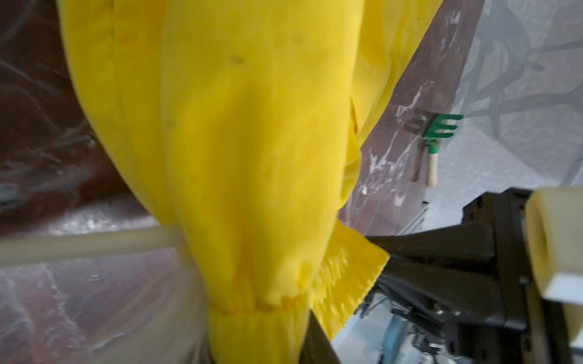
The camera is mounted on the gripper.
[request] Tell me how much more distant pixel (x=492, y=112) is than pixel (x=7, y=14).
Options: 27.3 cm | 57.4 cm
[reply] 57.4 cm
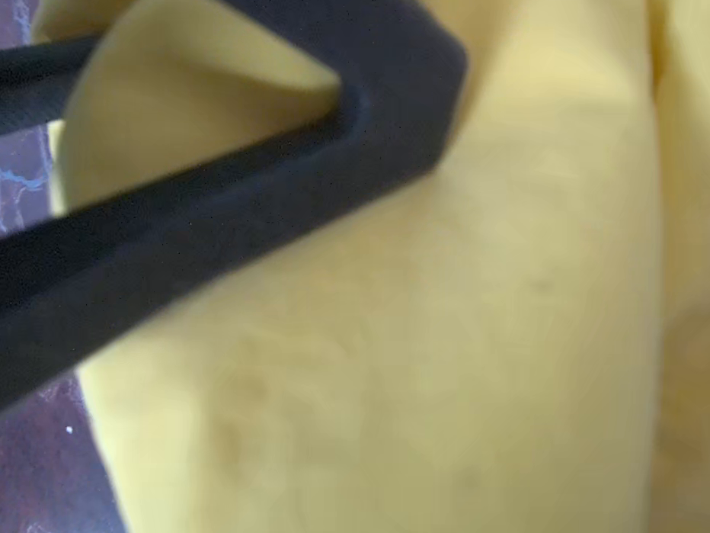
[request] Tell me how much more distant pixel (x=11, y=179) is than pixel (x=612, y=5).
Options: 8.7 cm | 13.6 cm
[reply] 13.6 cm
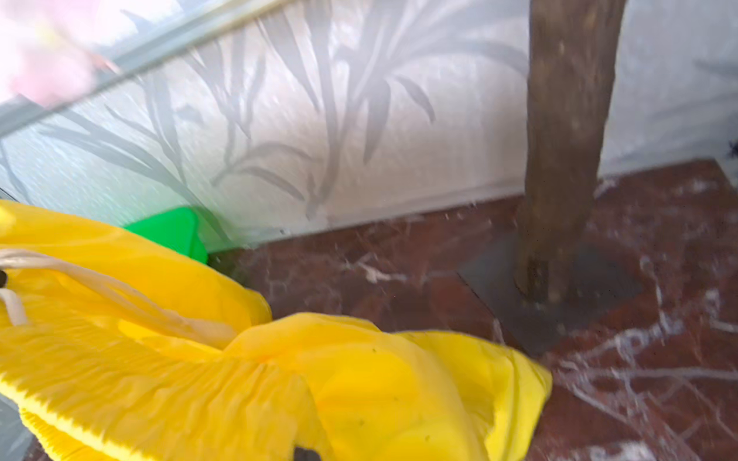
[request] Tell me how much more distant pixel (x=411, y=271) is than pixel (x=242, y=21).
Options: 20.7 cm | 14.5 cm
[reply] 14.5 cm
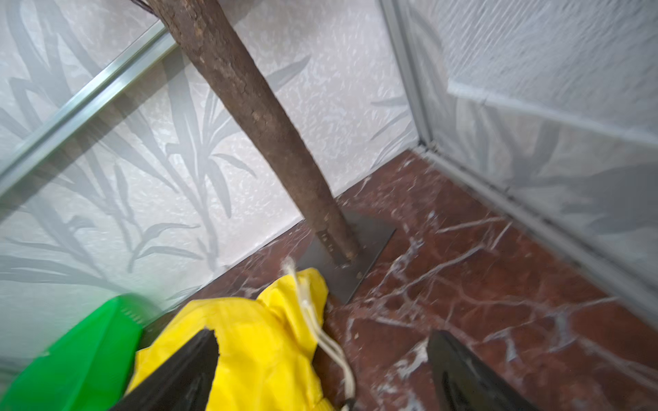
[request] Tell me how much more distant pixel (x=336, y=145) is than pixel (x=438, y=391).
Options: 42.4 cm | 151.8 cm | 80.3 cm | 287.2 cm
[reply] 42.4 cm
